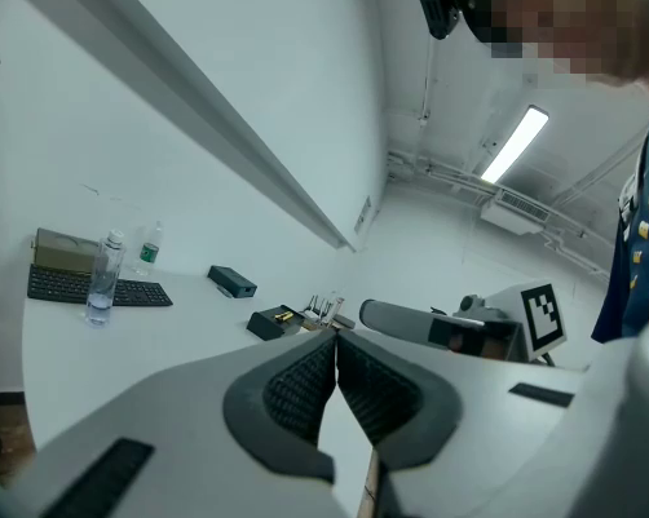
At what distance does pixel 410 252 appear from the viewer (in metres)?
3.158

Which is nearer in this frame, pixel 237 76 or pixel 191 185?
pixel 237 76

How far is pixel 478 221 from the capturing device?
2874mm

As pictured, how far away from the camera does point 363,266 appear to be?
3.334 metres

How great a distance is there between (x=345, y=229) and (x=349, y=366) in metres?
2.296

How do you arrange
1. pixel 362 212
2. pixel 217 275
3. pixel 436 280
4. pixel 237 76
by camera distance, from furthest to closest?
pixel 436 280
pixel 362 212
pixel 217 275
pixel 237 76

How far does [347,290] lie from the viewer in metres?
3.342

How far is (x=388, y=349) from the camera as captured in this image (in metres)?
0.086

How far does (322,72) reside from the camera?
0.801 meters

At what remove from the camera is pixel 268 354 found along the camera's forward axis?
8.0 cm

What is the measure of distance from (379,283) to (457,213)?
191.4cm

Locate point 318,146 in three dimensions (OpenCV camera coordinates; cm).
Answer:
(-4.4, -72.6, 112.9)

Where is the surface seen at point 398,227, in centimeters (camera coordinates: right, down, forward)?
(132.5, -53.9, 327.9)

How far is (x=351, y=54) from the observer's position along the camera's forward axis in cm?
88.8

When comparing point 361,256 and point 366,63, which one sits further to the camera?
point 361,256

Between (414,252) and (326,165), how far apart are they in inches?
96.42

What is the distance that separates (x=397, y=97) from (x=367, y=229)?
2.144m

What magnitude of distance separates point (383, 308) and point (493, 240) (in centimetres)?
392.3

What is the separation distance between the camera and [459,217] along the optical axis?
2.990 m

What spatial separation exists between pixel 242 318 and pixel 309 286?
1.717 metres

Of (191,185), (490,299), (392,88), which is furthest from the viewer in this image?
(392,88)

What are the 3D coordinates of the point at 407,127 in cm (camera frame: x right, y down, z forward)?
(109.1, -171.3, 205.9)

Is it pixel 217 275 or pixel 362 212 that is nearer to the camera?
pixel 217 275
